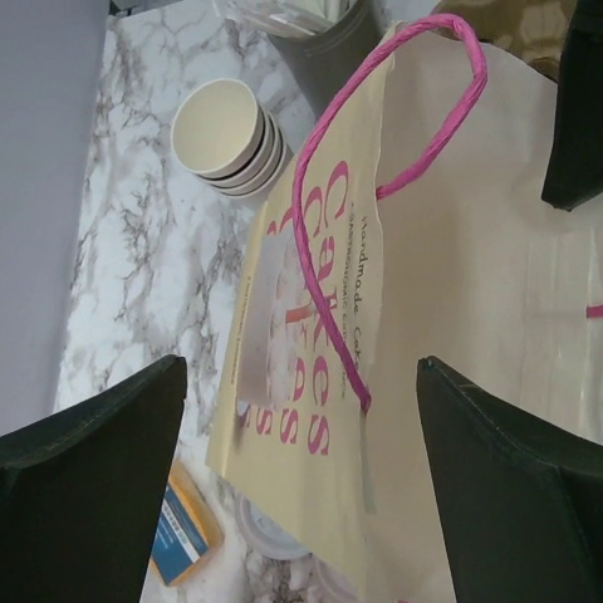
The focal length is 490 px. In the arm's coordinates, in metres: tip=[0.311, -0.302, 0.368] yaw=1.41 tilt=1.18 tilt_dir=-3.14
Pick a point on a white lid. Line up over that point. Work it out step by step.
White lid: at (260, 530)
Where the gripper would land: (446, 419)
Error right in the image ≈ -0.179 m
Error up in the image ≈ -0.103 m
Image right, in the arm's axes = (cos(yaw), sin(yaw)) = (cos(1.41), sin(1.41)) = (0.160, 0.987)
Image up, in the arm's axes = (-sin(yaw), cos(yaw)) = (-0.987, 0.160)
Move = error right × image right + error up × image up = -0.179 × (0.160, 0.987) + (-0.103) × (-0.987, 0.160) = (0.073, -0.193) m
Target = tip + move = (0.311, -0.302) + (0.073, -0.193) = (0.384, -0.495) m
Length of the move = √(0.073² + (-0.193)²) = 0.206 m
Lined up already (within 0.02 m)? 0.206 ≥ 0.02, so no
